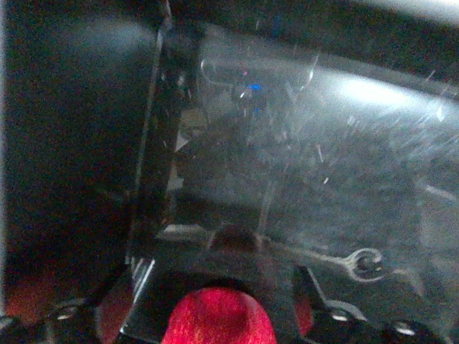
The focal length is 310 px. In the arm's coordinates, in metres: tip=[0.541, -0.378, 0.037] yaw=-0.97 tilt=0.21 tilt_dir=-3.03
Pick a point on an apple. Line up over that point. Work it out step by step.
Apple: at (221, 327)
Spot straight below the gripper: (222, 248)
Gap right in the image ~ 0.004 m
Gap up in the image ~ -0.026 m
Image right, in the arm's axes = (cos(yaw), sin(yaw)) = (cos(-0.97), sin(-0.97)) = (0.565, -0.825)
Image up, in the arm's axes = (-sin(yaw), cos(yaw)) = (0.825, 0.565)
Move = gap right * image right + gap up * image up = 0.004 * (0.565, -0.825) + (-0.026) * (0.825, 0.565) = (-0.019, -0.018) m
New position = tip + move = (0.541, -0.378) + (-0.019, -0.018) = (0.522, -0.396) m
Distance to move = sqrt((-0.019)**2 + (-0.018)**2) = 0.026 m
Lined up before the move (within 0.02 m)? 0.026 >= 0.02, so no
